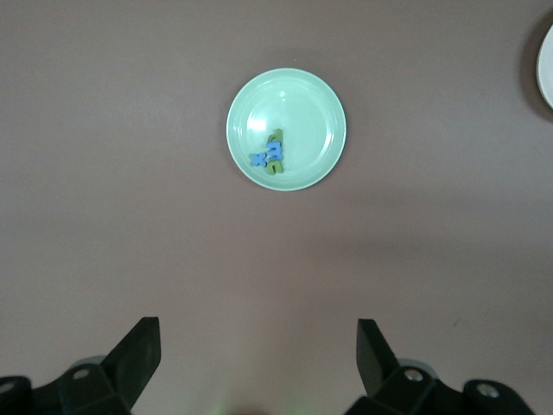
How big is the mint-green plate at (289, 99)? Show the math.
True size ~ 20.0 cm
Opposite edges: (286, 68), (286, 190)
Apparent size = 190 - 68 = 122 px
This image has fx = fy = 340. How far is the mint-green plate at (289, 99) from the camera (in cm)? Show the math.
Distance = focal length * true size / apparent size = 340 * 20.0 / 122 = 55.7 cm
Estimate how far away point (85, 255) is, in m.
0.633
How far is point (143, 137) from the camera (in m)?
0.590
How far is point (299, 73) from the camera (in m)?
0.543
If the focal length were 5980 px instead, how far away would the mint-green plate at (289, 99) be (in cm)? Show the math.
Distance = focal length * true size / apparent size = 5980 * 20.0 / 122 = 980.3 cm
